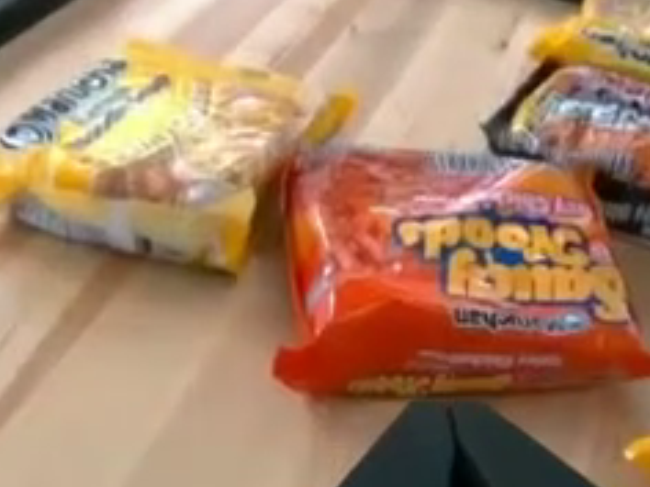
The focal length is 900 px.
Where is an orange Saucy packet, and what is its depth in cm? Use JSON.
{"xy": [458, 282], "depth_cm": 31.0}
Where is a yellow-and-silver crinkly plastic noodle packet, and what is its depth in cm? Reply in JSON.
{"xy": [640, 34], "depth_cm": 47.9}
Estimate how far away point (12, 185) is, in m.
0.325
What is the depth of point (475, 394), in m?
0.317
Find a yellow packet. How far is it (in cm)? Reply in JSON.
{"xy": [133, 166], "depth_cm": 32.7}
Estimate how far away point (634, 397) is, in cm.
32.7
